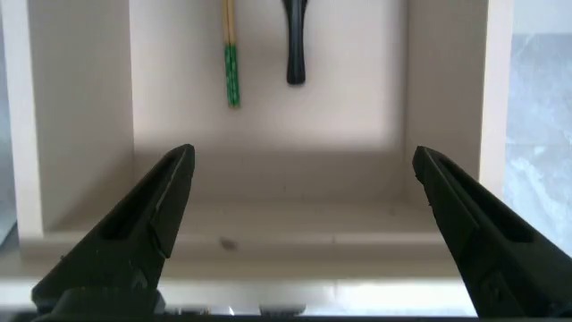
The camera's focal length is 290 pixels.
**What's the depth of the chopsticks near 231,62 in this frame, in centimeters?**
35.5 cm

**Is the point at 298,103 further back in the scene than the point at 59,243? (yes/no)**
Yes

**Depth-wise, the point at 27,25 or the point at 382,130: which comes first?**
The point at 27,25

**Let me know the depth of the point at 50,199. Give it in centimeters.**
23.4 cm

**I'd like the distance from the camera to the point at 205,164. Give it in centimeters.**
36.6 cm

**Could you estimate how far the point at 109,38 is from the camera, in centimeters?**
31.3 cm

